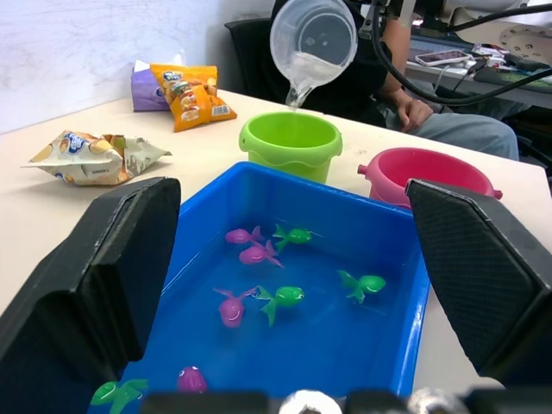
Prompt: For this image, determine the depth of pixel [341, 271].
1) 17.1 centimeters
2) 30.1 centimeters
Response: 2

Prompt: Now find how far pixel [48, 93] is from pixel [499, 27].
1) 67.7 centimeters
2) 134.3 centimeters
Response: 1

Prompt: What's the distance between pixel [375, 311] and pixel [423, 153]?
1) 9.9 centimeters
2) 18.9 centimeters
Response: 2

